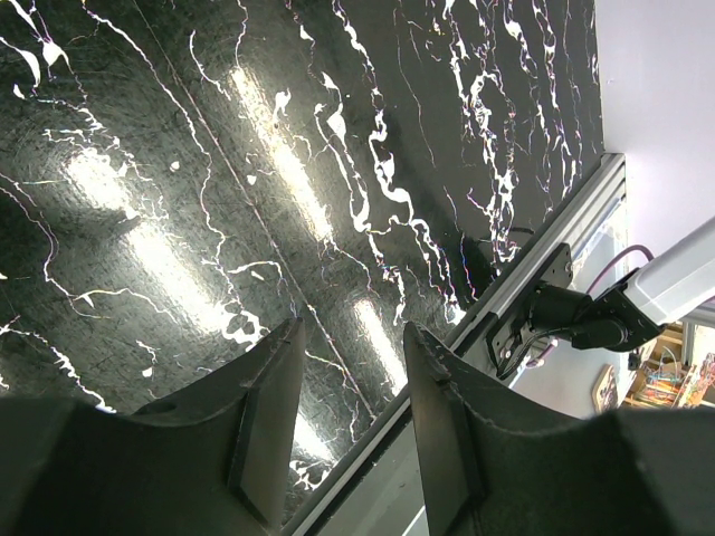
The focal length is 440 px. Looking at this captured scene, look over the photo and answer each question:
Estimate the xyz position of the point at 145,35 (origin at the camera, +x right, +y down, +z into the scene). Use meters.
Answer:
(-0.112, -0.125, 0.227)

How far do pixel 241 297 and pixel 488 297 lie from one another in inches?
12.23

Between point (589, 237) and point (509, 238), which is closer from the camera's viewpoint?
point (509, 238)

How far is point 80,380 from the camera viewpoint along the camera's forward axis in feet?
0.789

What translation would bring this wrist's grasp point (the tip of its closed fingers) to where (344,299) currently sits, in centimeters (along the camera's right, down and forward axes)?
(-1.0, 0.3, 20.9)

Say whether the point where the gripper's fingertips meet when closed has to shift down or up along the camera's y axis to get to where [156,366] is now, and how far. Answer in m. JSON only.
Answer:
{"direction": "down", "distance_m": 0.039}

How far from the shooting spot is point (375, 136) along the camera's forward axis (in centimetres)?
34.4

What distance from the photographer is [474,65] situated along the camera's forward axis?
0.404 meters

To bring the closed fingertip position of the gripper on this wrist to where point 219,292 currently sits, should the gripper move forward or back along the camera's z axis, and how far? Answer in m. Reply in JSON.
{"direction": "forward", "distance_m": 0.136}

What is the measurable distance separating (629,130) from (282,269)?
61.3cm

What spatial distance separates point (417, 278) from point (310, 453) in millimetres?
183

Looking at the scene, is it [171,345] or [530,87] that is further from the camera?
[530,87]

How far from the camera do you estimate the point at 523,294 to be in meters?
0.540

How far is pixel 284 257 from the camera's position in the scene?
31.2 cm

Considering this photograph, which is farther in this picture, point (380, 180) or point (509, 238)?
point (509, 238)

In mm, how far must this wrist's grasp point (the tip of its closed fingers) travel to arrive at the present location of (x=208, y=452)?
98

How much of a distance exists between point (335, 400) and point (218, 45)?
0.918 feet

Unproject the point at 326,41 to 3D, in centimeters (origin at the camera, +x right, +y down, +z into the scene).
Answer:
(-2.2, -15.8, 29.7)

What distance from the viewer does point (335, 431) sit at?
0.384 m

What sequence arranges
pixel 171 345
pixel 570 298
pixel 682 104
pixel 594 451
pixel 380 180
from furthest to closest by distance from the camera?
1. pixel 682 104
2. pixel 570 298
3. pixel 380 180
4. pixel 171 345
5. pixel 594 451

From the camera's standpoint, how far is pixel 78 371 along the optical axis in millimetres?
239

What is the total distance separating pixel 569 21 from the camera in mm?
496

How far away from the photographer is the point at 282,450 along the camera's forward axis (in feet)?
0.337

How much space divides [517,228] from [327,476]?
344 millimetres

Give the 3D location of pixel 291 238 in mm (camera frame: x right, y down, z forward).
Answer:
(-49, -24, 312)

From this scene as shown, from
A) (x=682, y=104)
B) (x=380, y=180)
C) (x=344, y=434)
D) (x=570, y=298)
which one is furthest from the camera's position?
(x=682, y=104)

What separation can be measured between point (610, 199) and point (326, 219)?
1.821 feet
